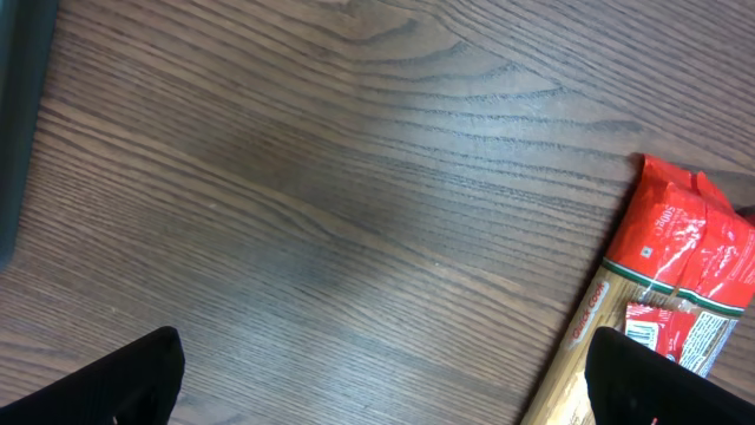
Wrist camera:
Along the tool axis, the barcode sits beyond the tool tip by 9.3 cm.
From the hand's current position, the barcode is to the right.
